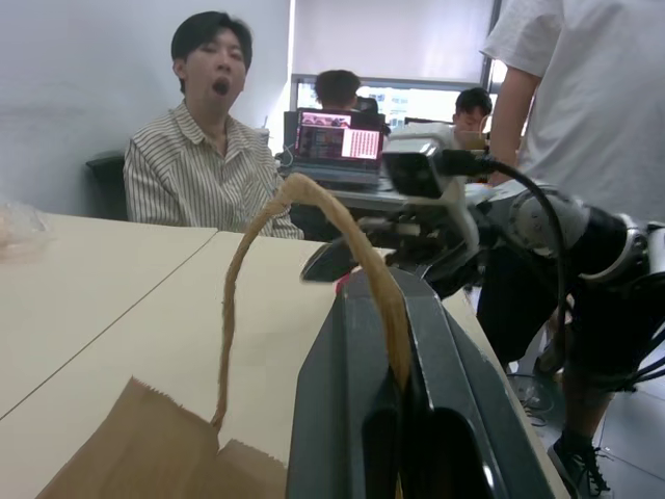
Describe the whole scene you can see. A dark gripper reaches over a pale table, with a twisted brown paper handle looping up in front of it and brown paper at the lower left. A person in a striped shirt sits across the table with their mouth wide open, and a robot arm and a standing person are on the right. Behind them, other people sit near an open laptop and a window.
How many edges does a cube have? A cube has twelve edges.
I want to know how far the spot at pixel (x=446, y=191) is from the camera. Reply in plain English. About 267 mm.
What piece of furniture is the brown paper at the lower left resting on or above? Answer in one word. Table
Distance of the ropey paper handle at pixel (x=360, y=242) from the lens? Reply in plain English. Depth: 72 mm.
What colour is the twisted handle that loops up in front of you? Light brown
